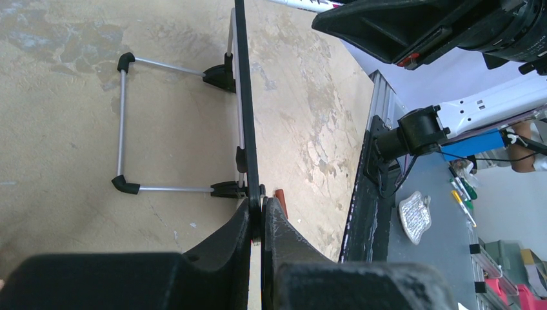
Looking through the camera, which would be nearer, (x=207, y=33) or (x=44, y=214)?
(x=44, y=214)

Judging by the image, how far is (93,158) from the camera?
0.850 ft

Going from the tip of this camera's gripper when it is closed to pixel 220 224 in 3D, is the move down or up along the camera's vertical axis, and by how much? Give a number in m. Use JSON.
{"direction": "down", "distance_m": 0.053}

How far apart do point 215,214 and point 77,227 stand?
0.132 metres

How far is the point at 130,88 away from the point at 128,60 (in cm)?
3.5

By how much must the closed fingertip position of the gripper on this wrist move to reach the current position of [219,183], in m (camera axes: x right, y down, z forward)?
(-0.063, 0.006, 0.188)

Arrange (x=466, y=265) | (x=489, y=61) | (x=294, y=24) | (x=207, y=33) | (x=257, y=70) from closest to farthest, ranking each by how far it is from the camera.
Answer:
(x=489, y=61) → (x=207, y=33) → (x=257, y=70) → (x=294, y=24) → (x=466, y=265)

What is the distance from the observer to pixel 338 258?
435mm

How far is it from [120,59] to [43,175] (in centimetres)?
14.7

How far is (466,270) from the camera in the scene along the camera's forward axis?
0.751 m

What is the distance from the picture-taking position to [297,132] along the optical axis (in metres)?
0.475

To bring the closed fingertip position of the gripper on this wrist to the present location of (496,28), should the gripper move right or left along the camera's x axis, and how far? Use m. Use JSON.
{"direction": "right", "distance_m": 0.175}

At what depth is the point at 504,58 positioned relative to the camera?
0.257m

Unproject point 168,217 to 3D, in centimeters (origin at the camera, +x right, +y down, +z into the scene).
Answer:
(-11.4, 6.2, 28.6)

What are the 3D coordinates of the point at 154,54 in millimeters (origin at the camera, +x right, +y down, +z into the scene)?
(-153, -128, 341)

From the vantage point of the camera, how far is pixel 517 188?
4.010ft

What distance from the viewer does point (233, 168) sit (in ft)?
1.185

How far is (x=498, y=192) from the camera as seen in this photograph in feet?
4.075

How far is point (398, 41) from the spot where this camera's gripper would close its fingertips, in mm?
177

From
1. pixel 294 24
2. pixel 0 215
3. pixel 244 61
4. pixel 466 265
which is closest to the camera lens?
pixel 244 61

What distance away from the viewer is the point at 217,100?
15.06 inches

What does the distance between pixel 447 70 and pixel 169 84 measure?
72.7cm

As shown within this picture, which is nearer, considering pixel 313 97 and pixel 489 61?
pixel 489 61

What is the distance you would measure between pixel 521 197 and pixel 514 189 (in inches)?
1.73

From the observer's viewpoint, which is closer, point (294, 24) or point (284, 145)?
point (284, 145)

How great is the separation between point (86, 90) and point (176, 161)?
0.112 metres

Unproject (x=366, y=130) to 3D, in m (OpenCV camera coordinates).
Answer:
(0.208, -0.063, 0.649)
